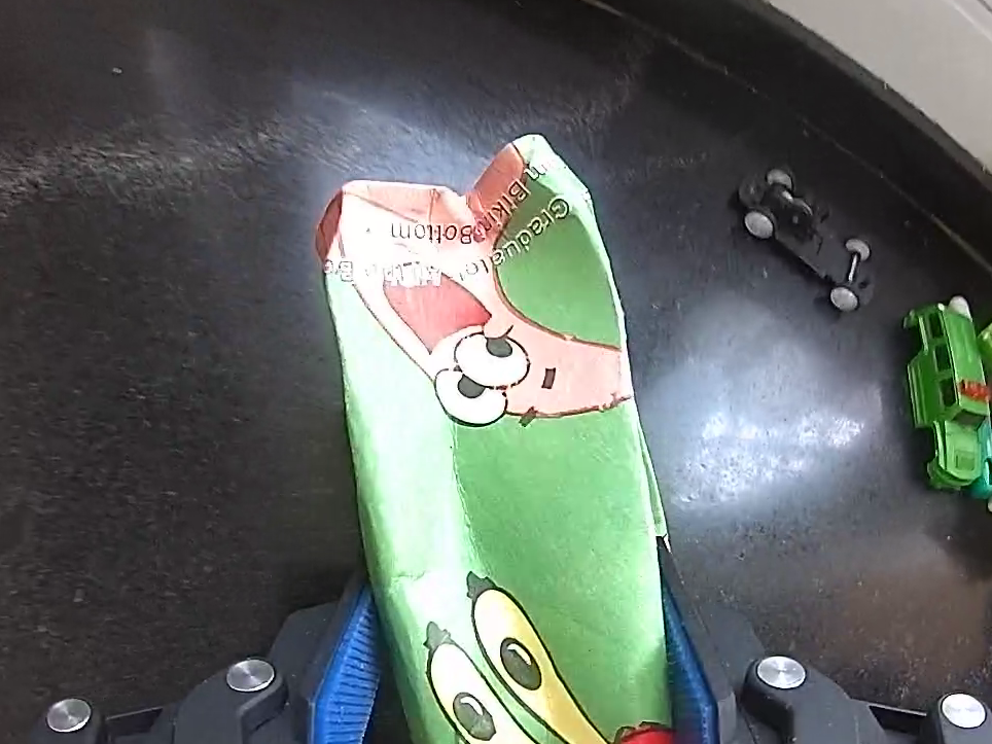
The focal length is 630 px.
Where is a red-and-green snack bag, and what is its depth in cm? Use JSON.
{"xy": [508, 507], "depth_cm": 10.3}
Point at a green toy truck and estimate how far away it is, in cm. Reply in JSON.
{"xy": [949, 391], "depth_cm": 22.2}
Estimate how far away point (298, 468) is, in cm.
16.8
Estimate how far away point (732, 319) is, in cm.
22.3
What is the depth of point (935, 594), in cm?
20.9
